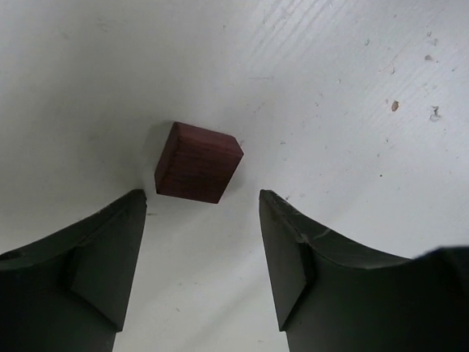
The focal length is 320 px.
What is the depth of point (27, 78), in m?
0.110
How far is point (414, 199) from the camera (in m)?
0.202
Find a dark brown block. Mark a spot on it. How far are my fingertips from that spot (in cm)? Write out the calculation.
Where the fingertips would meet: at (200, 196), depth: about 14.9 cm
Dark brown block: at (200, 158), depth: about 12.8 cm
Ahead = object depth - fingertip depth = 12.8 - 14.9 = -2.1 cm
Right of the fingertips: about 0.1 cm
Down from the fingertips: about -1.8 cm
Distance = sqrt(ahead^2 + right^2 + down^2) = sqrt((-2.1)^2 + 0.1^2 + (-1.8)^2) = 2.8 cm
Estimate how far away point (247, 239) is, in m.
0.188
